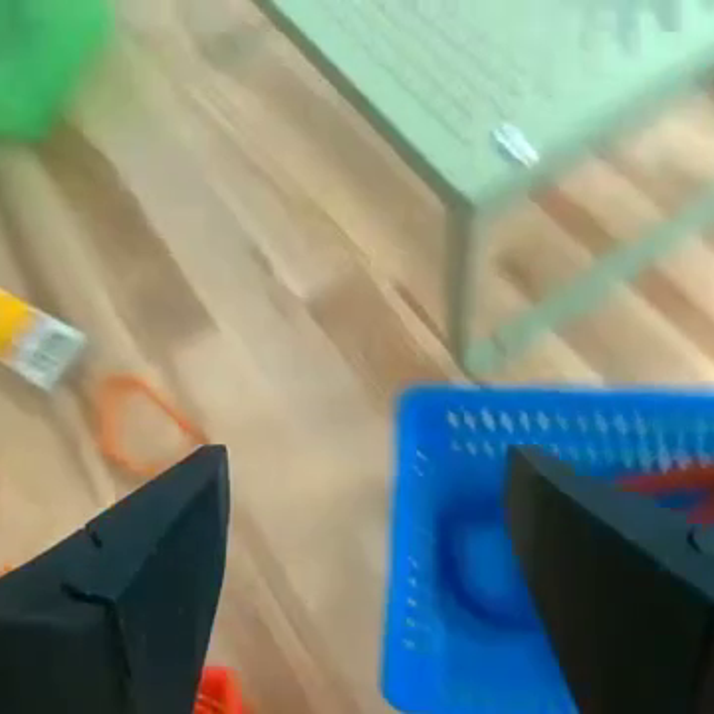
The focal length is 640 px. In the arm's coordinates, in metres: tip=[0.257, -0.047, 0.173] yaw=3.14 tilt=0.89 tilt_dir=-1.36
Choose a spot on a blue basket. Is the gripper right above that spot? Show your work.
Blue basket: pixel (461, 667)
Going straight down, the gripper lands at: (456, 607)
Error right in the image ≈ 0.000 m
Error up in the image ≈ -0.022 m
Image right, in the arm's axes = (cos(yaw), sin(yaw)) = (cos(3.14), sin(3.14)) = (-1.000, 0.002)
Image up, in the arm's axes = (-sin(yaw), cos(yaw)) = (-0.002, -1.000)
Move = error right * image right + error up * image up = 0.000 * (-1.000, 0.002) + (-0.022) * (-0.002, -1.000) = (0.000, 0.022) m
New position = tip + move = (0.257, -0.047) + (0.000, 0.022) = (0.257, -0.025) m
Length of the move = sqrt(0.000^2 + 0.022^2) = 0.022 m
Lined up (within 0.02 m)? 0.022 >= 0.02, so no
